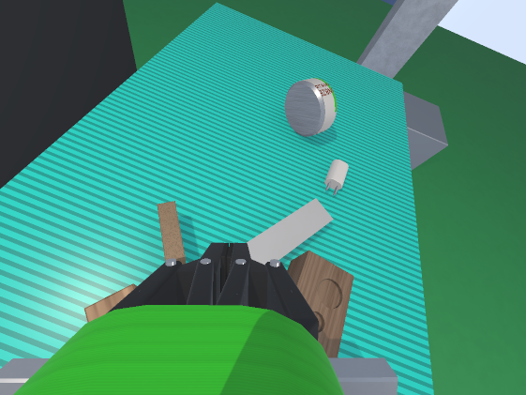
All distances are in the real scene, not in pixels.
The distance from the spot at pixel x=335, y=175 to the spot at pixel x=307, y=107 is 4.4 in.
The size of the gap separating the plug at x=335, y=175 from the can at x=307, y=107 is 1.9 in.
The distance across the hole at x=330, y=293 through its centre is 1.0 in.
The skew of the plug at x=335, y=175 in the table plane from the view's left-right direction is 64°.
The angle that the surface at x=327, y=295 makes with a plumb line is 90°.
